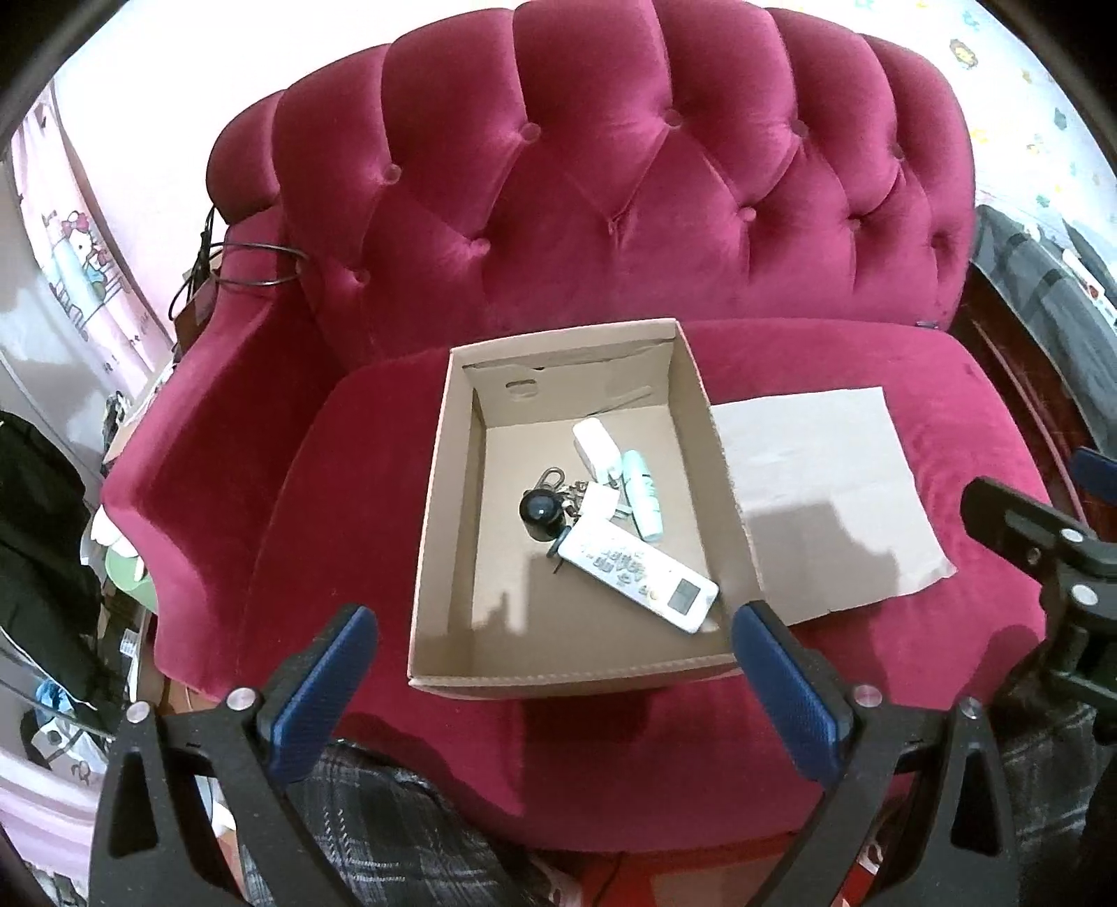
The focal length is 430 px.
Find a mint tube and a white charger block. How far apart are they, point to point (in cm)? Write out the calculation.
Mint tube: at (643, 494), depth ≈ 36.8 cm
White charger block: at (594, 446), depth ≈ 38.7 cm
Difference in the image plane ≈ 5.9 cm
Depth difference = 38.7 - 36.8 = 1.9 cm
Distance = √(difference in the image plane² + depth difference²) = √(5.9² + 1.9²) = 6.2 cm
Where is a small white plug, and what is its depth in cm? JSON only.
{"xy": [597, 503], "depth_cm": 36.5}
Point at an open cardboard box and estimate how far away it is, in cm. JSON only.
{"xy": [447, 488], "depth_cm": 32.3}
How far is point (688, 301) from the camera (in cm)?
51.9
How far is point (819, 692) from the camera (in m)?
0.063
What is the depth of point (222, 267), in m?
0.471
